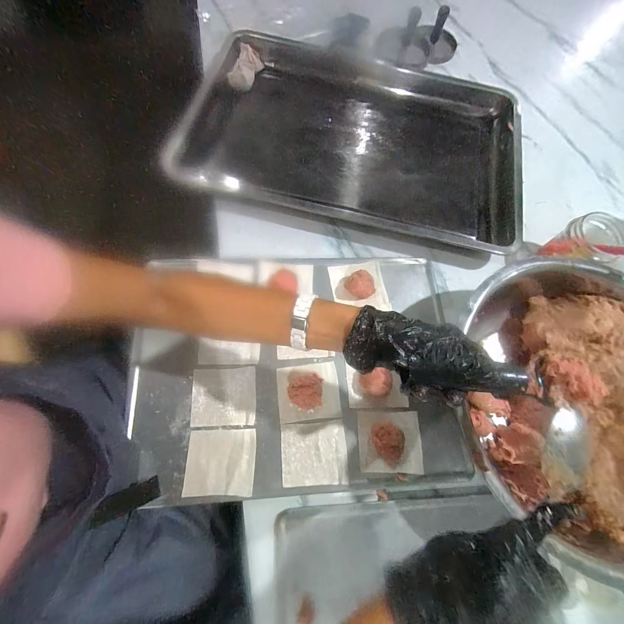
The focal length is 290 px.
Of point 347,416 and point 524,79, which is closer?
point 347,416

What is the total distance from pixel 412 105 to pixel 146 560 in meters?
0.863

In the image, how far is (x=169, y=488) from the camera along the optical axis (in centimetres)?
35.8

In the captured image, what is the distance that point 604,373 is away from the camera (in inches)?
13.84

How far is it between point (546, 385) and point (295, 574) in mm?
346

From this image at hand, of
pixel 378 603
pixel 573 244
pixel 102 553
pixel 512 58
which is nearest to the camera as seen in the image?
pixel 378 603

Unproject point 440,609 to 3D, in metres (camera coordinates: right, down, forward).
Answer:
(0.099, 0.229, 0.225)

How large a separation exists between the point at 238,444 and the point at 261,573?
144mm

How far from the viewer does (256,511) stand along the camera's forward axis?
1.193ft

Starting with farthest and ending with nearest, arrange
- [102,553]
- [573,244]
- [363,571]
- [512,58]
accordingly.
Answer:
[512,58] → [573,244] → [363,571] → [102,553]

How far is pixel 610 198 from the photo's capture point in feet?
1.826

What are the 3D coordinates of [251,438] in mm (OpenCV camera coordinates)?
(-80, 167, 385)

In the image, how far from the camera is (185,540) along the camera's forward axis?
14.75 inches

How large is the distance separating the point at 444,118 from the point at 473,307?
45.5 centimetres

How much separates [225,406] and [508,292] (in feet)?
1.522

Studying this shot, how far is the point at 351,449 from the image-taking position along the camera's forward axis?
38.8 centimetres

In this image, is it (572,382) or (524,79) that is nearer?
(572,382)

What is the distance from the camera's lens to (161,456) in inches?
14.54

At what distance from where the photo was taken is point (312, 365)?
422 millimetres

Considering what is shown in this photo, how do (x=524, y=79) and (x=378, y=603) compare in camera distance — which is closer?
(x=378, y=603)

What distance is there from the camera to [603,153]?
58.7 centimetres

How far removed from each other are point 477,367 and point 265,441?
0.275 m

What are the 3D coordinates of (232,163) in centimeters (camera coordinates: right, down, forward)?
(-14.9, -27.9, 54.8)
